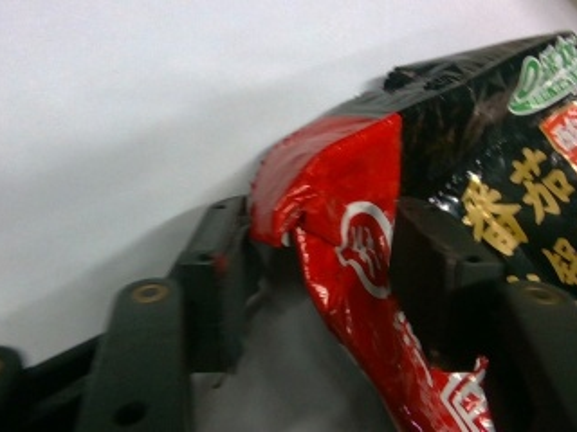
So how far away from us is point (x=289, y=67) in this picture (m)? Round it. roughly 0.14 metres
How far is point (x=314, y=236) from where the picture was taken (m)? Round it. roughly 0.08 metres
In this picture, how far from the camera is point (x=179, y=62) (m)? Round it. roughly 0.13 metres
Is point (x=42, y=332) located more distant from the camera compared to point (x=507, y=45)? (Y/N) N
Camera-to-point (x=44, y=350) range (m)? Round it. roughly 0.09 metres
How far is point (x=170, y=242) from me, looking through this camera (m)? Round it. roughly 0.11 metres
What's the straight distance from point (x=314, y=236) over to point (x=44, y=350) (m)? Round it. roughly 0.07 metres
